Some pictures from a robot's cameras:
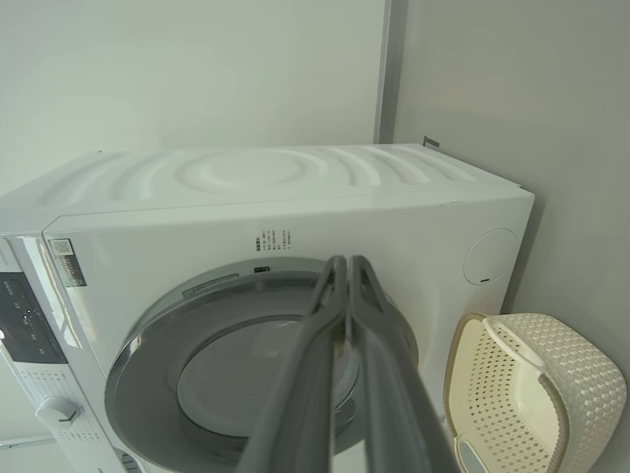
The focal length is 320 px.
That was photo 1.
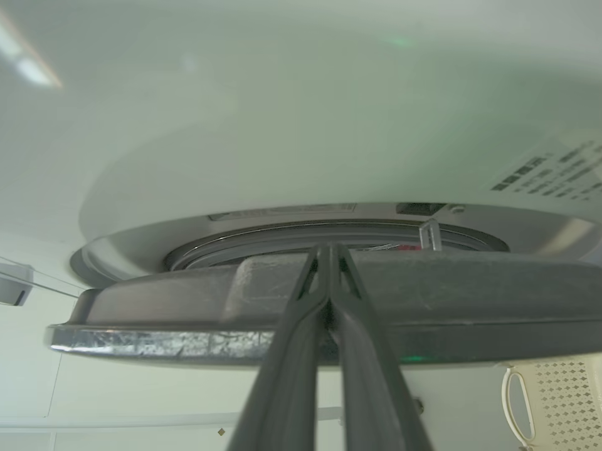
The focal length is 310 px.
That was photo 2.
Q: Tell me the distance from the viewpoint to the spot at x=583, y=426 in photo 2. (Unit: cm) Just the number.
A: 34.4
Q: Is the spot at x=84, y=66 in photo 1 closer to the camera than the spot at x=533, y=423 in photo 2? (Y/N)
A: N
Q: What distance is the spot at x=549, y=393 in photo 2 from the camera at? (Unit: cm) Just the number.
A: 35.2
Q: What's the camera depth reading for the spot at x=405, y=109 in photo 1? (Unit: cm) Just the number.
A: 94.0
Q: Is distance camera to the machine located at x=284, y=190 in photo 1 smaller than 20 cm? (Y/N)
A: N
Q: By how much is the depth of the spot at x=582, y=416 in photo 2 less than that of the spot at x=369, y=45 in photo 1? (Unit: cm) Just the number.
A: 51.6
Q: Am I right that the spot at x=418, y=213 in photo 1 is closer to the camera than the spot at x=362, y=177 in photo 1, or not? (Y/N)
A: Y
